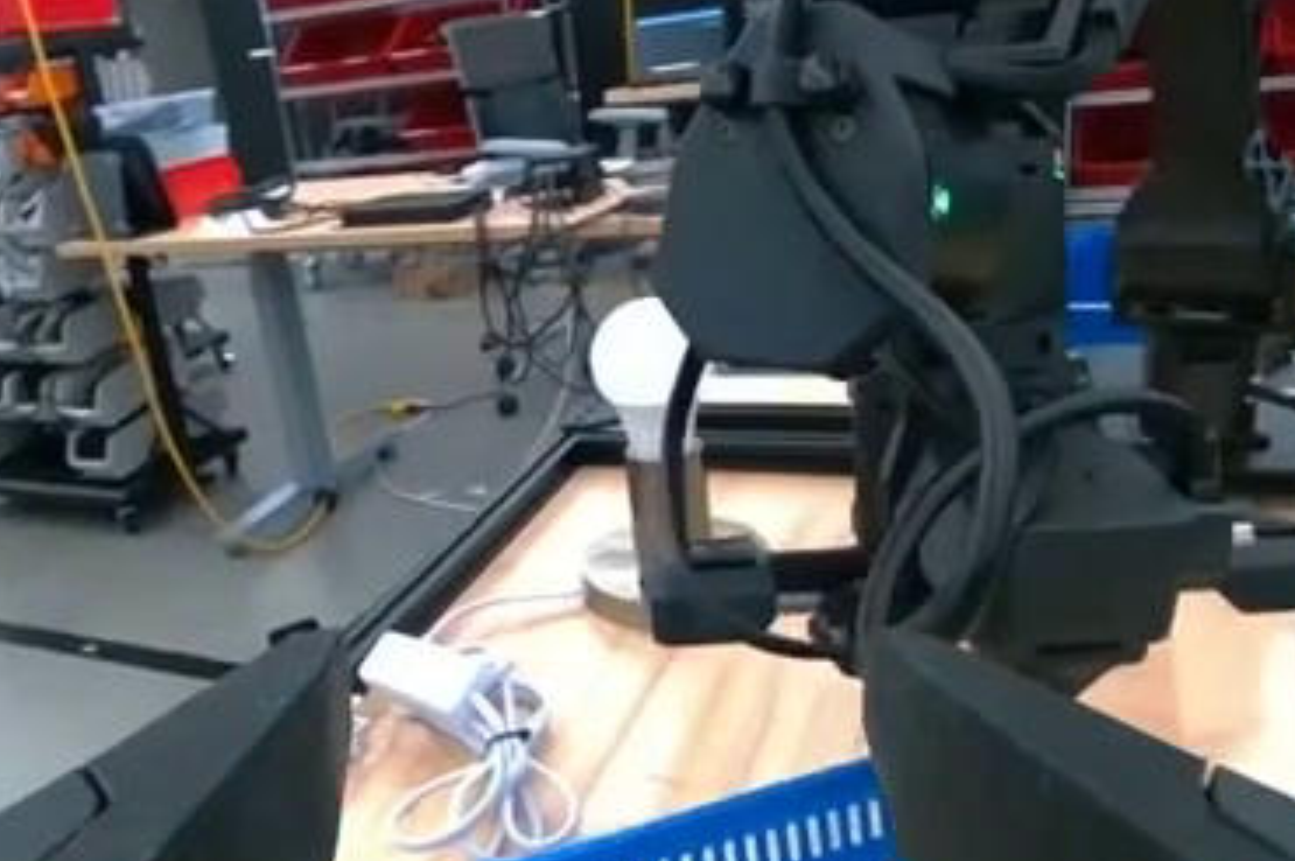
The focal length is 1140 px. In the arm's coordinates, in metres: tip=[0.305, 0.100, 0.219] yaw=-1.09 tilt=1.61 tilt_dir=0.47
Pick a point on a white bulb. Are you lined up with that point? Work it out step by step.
White bulb: pixel (638, 344)
Spot straight below the gripper: below the image
Error right in the image: about 0.041 m
Error up in the image: about 0.435 m
Image right, in the arm's axes = (cos(yaw), sin(yaw)) = (cos(-1.09), sin(-1.09)) = (0.462, -0.887)
Image up, in the arm's axes = (-sin(yaw), cos(yaw)) = (0.887, 0.462)
Move = error right * image right + error up * image up = 0.041 * (0.462, -0.887) + 0.435 * (0.887, 0.462) = (0.405, 0.165) m
Goal = tip + move = (0.305, 0.100) + (0.405, 0.165) = (0.710, 0.265) m
Distance to move = sqrt(0.405^2 + 0.165^2) = 0.437 m
Lined up (within 0.02 m)? 0.437 >= 0.02, so no
